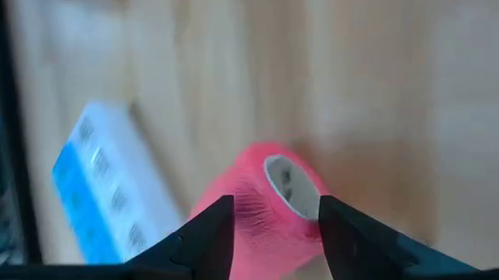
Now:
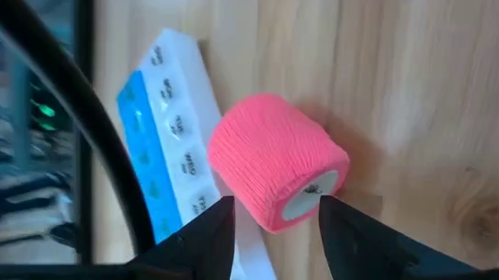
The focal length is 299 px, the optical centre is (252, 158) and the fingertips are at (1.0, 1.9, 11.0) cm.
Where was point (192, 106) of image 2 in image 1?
[131, 178]
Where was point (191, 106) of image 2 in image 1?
[130, 178]
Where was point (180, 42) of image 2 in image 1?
[108, 112]
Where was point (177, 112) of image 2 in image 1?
[118, 184]
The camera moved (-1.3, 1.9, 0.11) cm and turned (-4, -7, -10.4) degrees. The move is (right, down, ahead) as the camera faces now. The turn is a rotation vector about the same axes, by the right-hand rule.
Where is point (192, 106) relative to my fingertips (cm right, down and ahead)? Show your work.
In image 1: (131, 178)
Lens distortion: small
With the camera's turn undone = (131, 178) rotated by (4, 7, 10.4) degrees = (172, 139)
Shift in y = 139 - 106 = 33 px
Pixels from centre = 139 - 158 = -19 px
Depth = (focal length * move down - pixels from centre * move ahead) / shift = (299 * 1.9 - (-19) * 0.11) / 33 = (568.1 - (-2.09)) / 33 = 570.19 / 33 = 17.3 cm
Right of the camera = (x - centre x) * depth / focal length = (192 - 252) * 17.3 / 299 = -3.5 cm
Down from the camera = (y - centre y) * depth / focal length = (106 - 158) * 17.3 / 299 = -3.0 cm
From the fingertips = (right, down, depth) - fingertips = (-3.5, -3.0, 17.3) - (1.0, 1.9, 11.0) = (-4.5, -4.9, 6.3) cm
If I closed now, would that point be between the fingertips? no
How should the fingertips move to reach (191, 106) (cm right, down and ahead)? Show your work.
In image 1: (130, 178)
Lens distortion: small
With the camera's turn undone = (130, 178) rotated by (4, 7, 10.4) degrees = (171, 139)
Shift in y = 139 - 106 = 33 px
Pixels from centre = 139 - 158 = -19 px
Depth = (focal length * move down - pixels from centre * move ahead) / shift = (299 * 1.9 - (-19) * 0.11) / 33 = (568.1 - (-2.09)) / 33 = 570.19 / 33 = 17.3 cm
Right of the camera = (x - centre x) * depth / focal length = (191 - 252) * 17.3 / 299 = -3.5 cm
Down from the camera = (y - centre y) * depth / focal length = (106 - 158) * 17.3 / 299 = -3.0 cm
From the fingertips = (right, down, depth) - fingertips = (-3.5, -3.0, 17.3) - (1.0, 1.9, 11.0) = (-4.5, -4.9, 6.3) cm
If I closed now, would that point be between the fingertips? no
